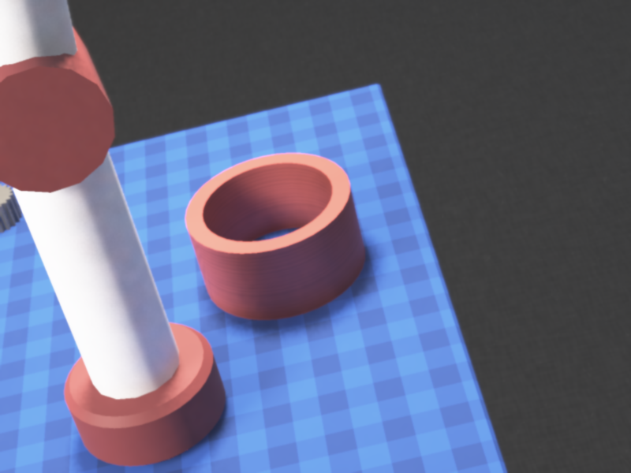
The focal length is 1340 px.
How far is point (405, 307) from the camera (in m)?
0.74
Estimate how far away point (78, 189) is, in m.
0.60
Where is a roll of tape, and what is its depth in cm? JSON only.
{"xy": [284, 262], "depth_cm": 73.0}
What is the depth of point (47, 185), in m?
0.58
